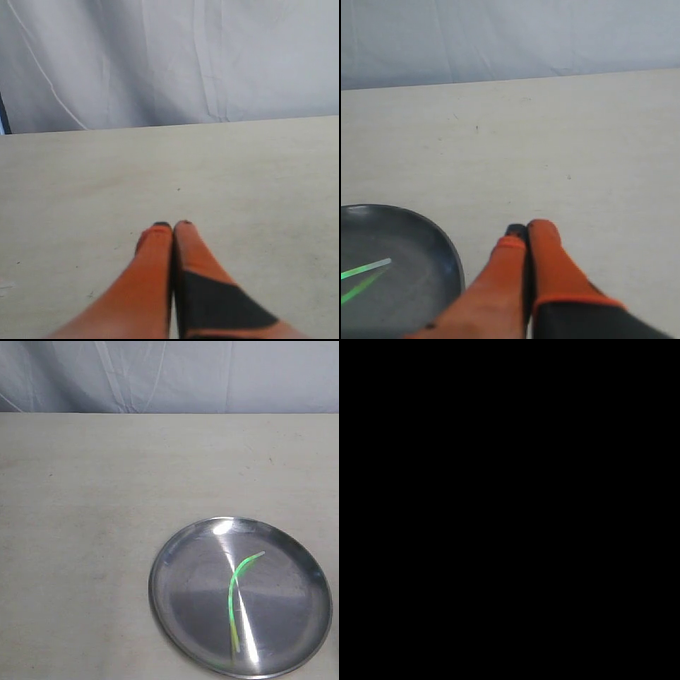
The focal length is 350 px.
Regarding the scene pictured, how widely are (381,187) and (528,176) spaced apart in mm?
181

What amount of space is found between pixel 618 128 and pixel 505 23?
0.984ft

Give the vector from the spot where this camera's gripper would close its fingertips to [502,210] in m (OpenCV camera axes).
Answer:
(-0.015, 0.016, 0.268)

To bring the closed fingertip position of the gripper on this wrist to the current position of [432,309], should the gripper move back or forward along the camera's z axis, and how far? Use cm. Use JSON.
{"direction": "forward", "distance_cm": 18.3}

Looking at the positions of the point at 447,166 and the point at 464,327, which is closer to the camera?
the point at 464,327

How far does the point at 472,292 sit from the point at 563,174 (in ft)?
1.182

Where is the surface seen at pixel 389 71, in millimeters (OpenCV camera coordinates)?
(-244, -198, 709)

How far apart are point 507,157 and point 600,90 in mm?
244

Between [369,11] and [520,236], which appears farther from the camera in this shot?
[369,11]

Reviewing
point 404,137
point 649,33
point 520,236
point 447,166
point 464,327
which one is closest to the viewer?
point 464,327

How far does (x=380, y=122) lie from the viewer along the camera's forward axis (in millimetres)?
572

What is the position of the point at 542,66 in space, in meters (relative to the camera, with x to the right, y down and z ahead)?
(0.064, -0.204, 0.680)

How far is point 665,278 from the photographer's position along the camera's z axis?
0.306 metres

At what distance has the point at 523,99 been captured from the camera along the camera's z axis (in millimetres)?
600

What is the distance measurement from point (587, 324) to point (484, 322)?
0.019m

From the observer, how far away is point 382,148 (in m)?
0.509

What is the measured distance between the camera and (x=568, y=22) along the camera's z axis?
0.628m

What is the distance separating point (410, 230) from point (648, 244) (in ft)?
0.779

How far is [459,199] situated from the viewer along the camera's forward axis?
41.0 centimetres

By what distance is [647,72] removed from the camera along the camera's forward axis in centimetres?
64.6

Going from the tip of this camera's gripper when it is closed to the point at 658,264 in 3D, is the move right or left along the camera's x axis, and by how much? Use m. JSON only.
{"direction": "right", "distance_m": 0.128}

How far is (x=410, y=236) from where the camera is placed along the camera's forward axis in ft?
1.190

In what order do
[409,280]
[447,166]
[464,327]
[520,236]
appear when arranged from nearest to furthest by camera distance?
[464,327], [520,236], [409,280], [447,166]

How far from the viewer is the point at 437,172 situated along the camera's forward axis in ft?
1.488

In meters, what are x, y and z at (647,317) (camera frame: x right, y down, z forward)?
(0.109, 0.118, 0.281)

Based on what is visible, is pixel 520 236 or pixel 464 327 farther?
pixel 520 236

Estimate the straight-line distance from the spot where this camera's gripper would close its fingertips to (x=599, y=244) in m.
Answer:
0.238
